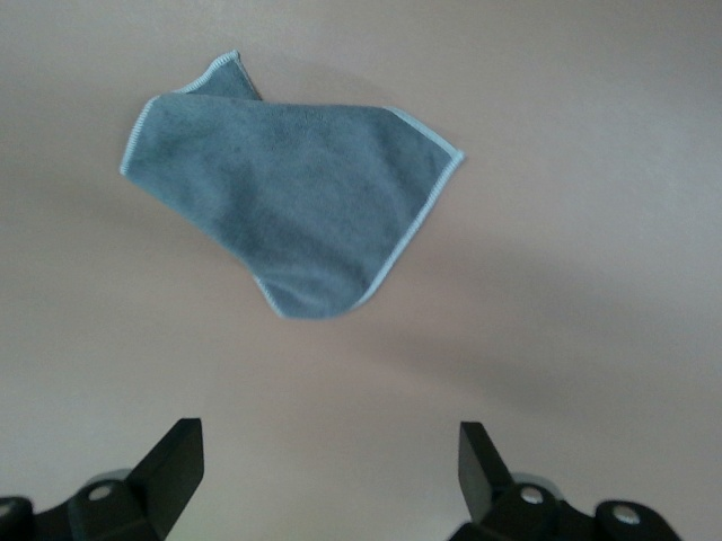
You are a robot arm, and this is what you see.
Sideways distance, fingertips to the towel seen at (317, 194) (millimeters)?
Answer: Left: 27 mm
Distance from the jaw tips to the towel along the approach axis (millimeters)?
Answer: 228 mm
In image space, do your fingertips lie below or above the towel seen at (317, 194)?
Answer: Below
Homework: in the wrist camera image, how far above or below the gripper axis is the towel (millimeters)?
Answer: Up: 102 mm
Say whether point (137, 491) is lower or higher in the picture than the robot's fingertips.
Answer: Lower
